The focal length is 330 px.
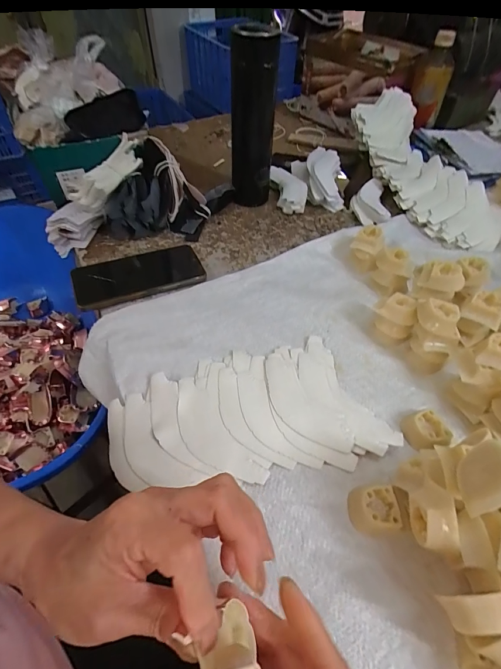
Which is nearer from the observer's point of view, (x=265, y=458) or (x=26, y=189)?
(x=265, y=458)

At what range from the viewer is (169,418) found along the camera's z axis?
31.5cm

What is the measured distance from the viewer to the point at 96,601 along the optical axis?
0.159m

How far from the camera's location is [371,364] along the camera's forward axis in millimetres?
374

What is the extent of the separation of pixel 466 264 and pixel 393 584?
1.202ft

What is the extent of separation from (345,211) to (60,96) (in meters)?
0.468

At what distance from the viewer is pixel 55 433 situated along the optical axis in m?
0.488

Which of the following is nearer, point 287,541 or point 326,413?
point 287,541

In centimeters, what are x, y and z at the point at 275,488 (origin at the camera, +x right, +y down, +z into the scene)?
(2.1, 13.2, 28.7)

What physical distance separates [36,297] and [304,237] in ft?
1.965

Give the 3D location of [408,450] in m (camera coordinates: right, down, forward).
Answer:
(0.146, 0.107, 0.309)

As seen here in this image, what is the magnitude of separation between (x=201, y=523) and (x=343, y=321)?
0.300 meters

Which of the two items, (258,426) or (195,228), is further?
(195,228)

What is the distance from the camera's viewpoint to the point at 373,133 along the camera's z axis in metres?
0.625

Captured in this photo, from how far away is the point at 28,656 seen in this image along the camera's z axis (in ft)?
0.739

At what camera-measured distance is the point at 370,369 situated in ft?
1.212

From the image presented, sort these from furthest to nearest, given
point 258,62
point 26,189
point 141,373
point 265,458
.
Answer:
1. point 26,189
2. point 258,62
3. point 141,373
4. point 265,458

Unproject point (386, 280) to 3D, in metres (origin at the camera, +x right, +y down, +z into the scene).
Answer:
(0.178, -0.071, 0.438)

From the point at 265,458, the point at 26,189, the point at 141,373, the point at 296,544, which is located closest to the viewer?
the point at 296,544

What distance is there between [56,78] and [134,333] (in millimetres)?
404

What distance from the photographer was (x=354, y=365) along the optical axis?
0.372m

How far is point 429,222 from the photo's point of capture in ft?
1.761

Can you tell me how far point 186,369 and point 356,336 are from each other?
203 millimetres
